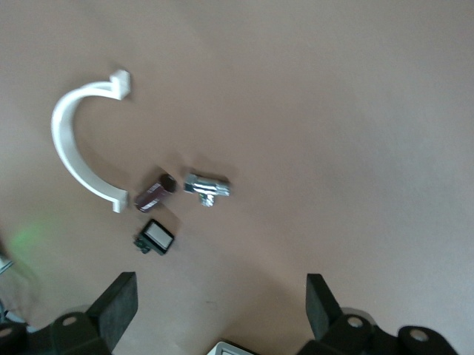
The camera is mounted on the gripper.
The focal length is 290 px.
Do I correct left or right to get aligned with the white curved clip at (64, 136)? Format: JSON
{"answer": "left"}

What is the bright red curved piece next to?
The curved piece is white, not red, and it is next to a small dark cylindrical object.

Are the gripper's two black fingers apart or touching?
Apart

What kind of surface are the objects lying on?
They are lying on a plain, smooth, beige surface.

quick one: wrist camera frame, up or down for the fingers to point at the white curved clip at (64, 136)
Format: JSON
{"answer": "up"}

